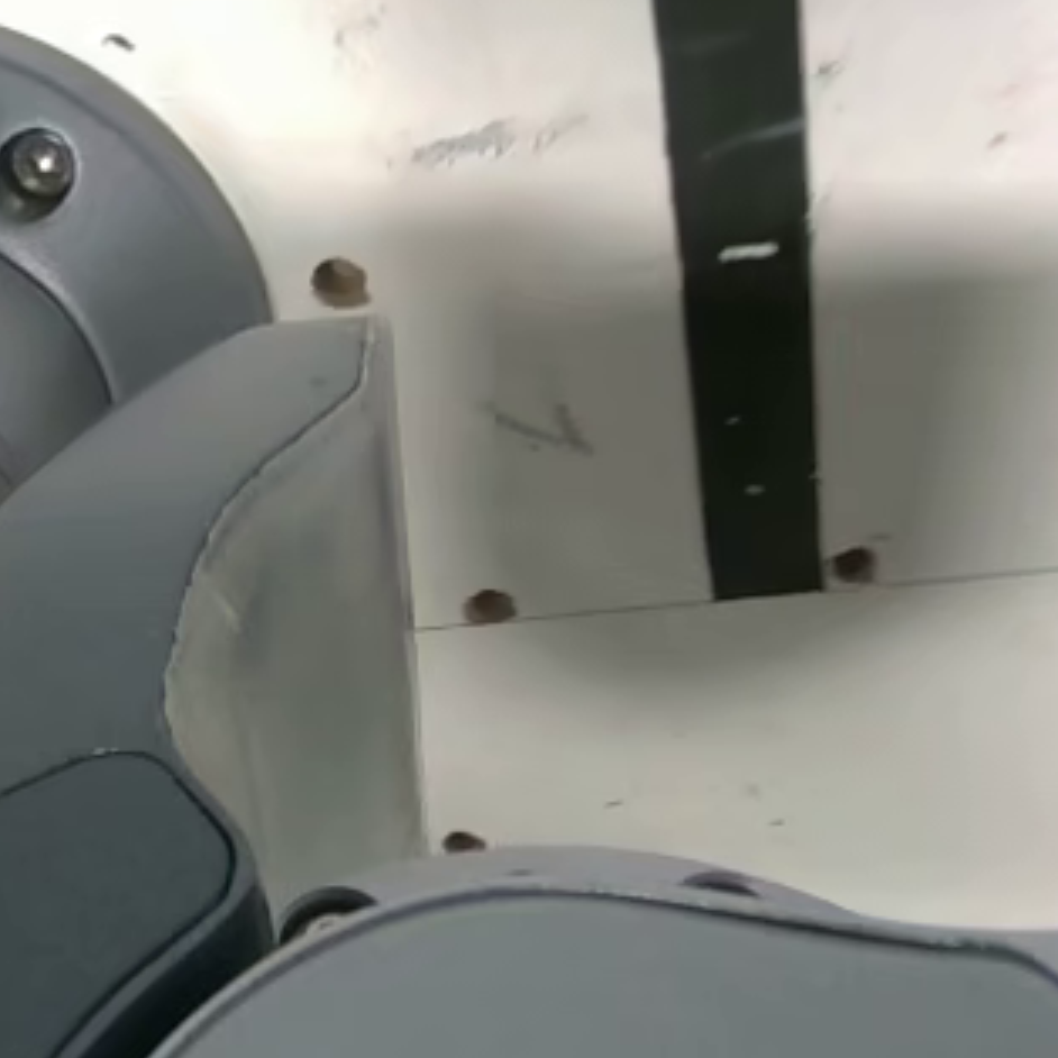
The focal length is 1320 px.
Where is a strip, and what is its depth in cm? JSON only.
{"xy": [726, 82], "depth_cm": 18.5}
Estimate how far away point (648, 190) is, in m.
0.195
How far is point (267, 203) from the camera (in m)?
0.201
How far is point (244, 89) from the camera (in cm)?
19.1
